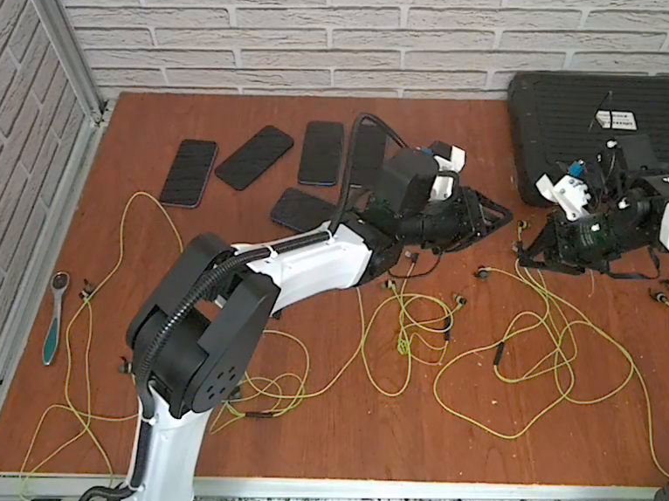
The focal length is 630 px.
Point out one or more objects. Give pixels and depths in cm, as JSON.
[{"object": "dark phone near case", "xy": [368, 142], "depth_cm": 118.6}, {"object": "green earphone cable", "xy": [407, 325], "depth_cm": 93.0}]
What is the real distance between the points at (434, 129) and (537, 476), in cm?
61.8
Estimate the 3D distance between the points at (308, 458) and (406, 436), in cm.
13.2
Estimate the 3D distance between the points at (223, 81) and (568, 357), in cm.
78.6
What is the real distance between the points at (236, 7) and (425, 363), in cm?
67.2
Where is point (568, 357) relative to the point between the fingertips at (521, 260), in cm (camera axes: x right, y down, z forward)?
7.6, 14.6, 3.8
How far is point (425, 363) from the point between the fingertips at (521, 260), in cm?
20.1
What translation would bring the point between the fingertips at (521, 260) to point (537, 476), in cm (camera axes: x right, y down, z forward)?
0.8, 27.4, -5.3
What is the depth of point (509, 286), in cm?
98.8
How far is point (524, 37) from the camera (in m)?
1.160
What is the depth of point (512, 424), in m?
0.861
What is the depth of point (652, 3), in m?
1.099
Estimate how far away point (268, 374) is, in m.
0.903
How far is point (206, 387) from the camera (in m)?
0.513
